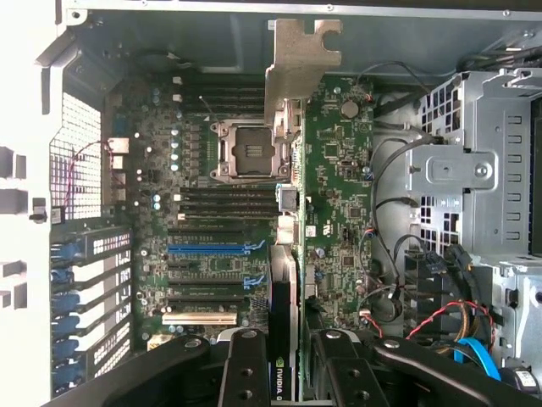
Please identify which of the motherboard near column 339, row 186 and the surface at column 445, row 18 is nearest the camera. -> The surface at column 445, row 18.
distance camera the surface at column 83, row 288
Report lengths in centimeters. -> Approx. 28.6 cm.
Give me the depth of the surface at column 123, row 89. Report lengths in centimeters. -> Approx. 37.9 cm.
Is the surface at column 14, row 58 in excess of 20 cm from the lens? True or false? -> True.
For this image, is the surface at column 55, row 119 less than 47 cm away from the camera? True or false? -> True.
the depth at the surface at column 428, row 119? Report lengths in centimeters. -> Approx. 39.2 cm.
How far is the surface at column 177, row 348 from where the picture was taken? Report lengths in centimeters. -> Approx. 9.5 cm.
Say how far the motherboard near column 339, row 186 is from the surface at column 445, row 18. Report lengths in centimeters. -> Approx. 19.6 cm.
